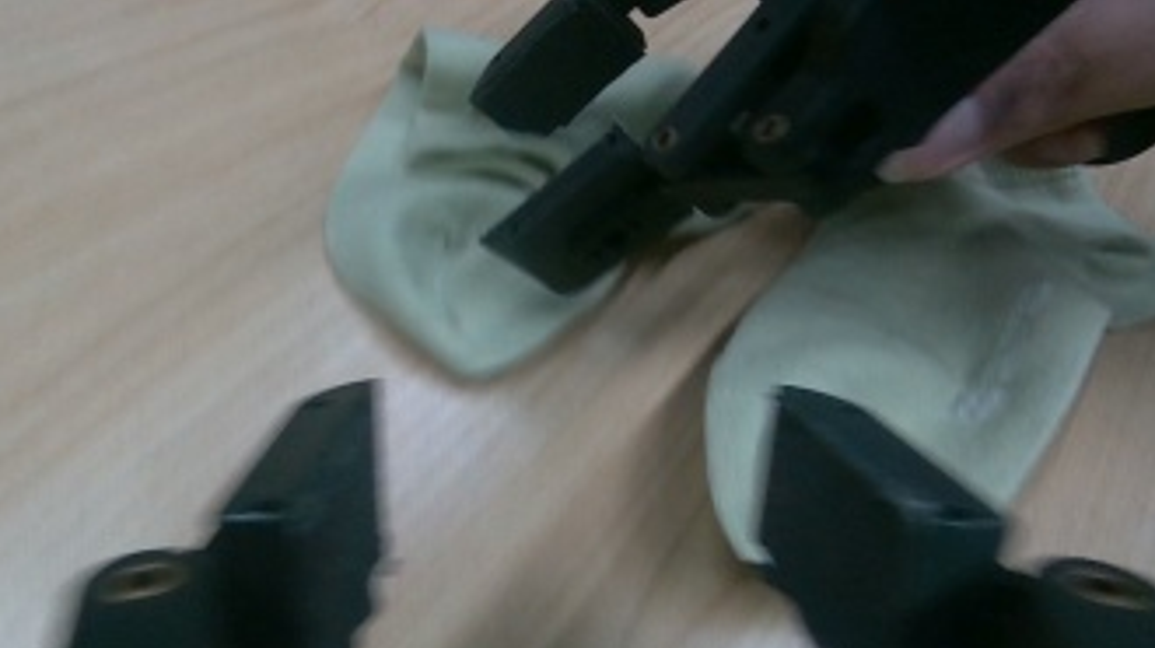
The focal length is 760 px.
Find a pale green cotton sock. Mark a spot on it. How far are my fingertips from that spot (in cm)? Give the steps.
Where the fingertips would meet: at (568, 467), depth: about 11.4 cm
Pale green cotton sock: at (953, 288), depth: about 19.7 cm
Forward = object depth - fingertip depth = 19.7 - 11.4 = 8.3 cm
Right of the fingertips: about 10.8 cm
Down from the fingertips: about -4.1 cm
Total distance = sqrt(forward^2 + right^2 + down^2) = sqrt(8.3^2 + 10.8^2 + (-4.1)^2) = 14.2 cm
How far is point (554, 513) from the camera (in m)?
0.152
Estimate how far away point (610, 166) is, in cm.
14.6
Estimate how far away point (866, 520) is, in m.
0.076
